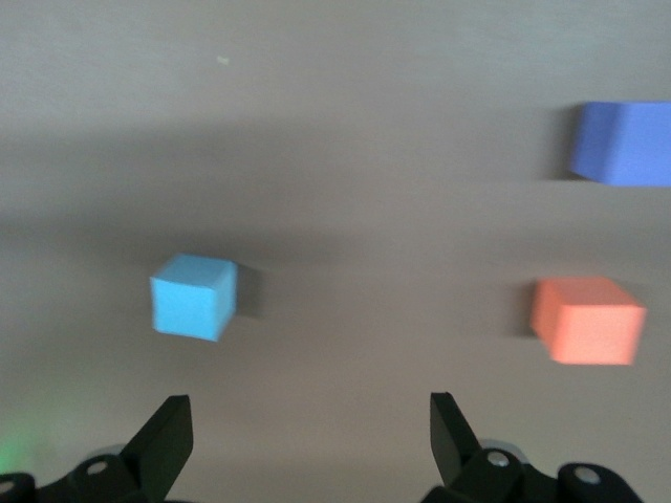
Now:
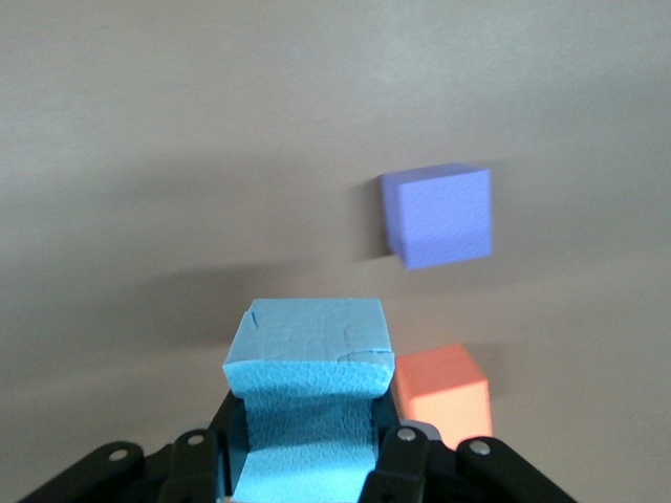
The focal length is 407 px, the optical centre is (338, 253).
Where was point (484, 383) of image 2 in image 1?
[641, 309]
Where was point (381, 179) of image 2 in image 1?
[587, 106]
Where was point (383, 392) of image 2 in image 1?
on the gripper
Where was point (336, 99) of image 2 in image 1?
[566, 22]
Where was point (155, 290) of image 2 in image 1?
[355, 176]
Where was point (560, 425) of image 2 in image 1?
out of view
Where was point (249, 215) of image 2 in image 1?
[455, 121]
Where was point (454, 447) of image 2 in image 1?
[594, 363]
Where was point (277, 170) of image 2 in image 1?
[492, 83]
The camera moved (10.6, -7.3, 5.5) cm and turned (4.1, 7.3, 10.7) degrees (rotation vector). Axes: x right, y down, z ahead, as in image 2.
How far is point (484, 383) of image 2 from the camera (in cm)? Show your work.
Same point in image 1: (641, 309)
Lens distortion: small
Corrected for the turn = (641, 309) rotated by (-4.1, -7.3, -10.7) degrees = (576, 284)
Disparity in y = 284 - 383 = -99 px
Pixels from centre = 284 - 253 = 31 px
Depth = (focal length * move down - pixels from centre * move ahead) / disparity = (407 * (-7.3) - 31 * 5.5) / (-99) = (-2971.1 - 170.5) / (-99) = -3141.6 / (-99) = 31.7 cm
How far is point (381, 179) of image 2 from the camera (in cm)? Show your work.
Same point in image 1: (587, 106)
Lens distortion: small
Corrected for the turn = (587, 106) rotated by (-4.1, -7.3, -10.7) degrees = (490, 111)
Disparity in x = 490 - 381 = 109 px
Pixels from centre = 490 - 338 = 152 px
Depth = (focal length * move right - pixels from centre * move ahead) / disparity = (407 * 10.6 - 152 * 5.5) / 109 = (4314.2 - 836) / 109 = 3478.2 / 109 = 31.9 cm
